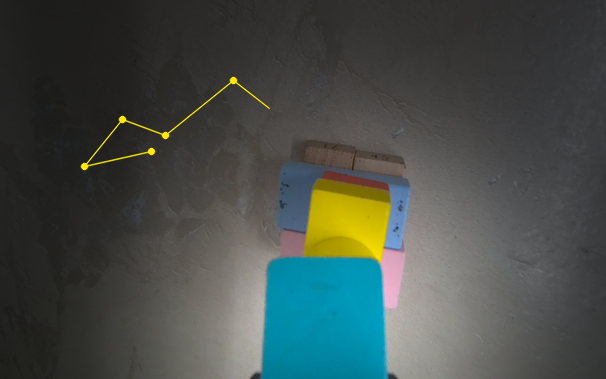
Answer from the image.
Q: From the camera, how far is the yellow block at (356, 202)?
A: 128 mm
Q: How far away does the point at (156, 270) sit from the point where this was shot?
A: 232 mm
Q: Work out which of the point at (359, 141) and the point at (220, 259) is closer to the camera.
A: The point at (359, 141)
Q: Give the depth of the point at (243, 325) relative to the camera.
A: 230 mm
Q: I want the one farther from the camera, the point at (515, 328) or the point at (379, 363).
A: The point at (515, 328)
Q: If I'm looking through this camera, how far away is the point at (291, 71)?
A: 177 mm
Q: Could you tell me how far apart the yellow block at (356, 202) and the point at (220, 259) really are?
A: 121 mm
